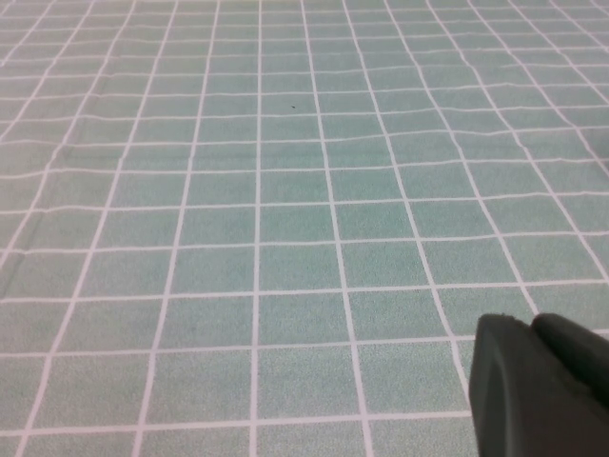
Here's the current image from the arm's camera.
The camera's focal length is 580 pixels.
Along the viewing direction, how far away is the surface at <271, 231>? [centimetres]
about 34.1cm
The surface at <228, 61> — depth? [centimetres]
about 51.4cm
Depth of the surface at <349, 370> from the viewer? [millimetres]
about 267mm
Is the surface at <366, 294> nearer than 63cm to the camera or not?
yes
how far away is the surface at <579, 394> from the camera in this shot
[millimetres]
about 81mm
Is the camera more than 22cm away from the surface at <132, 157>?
yes
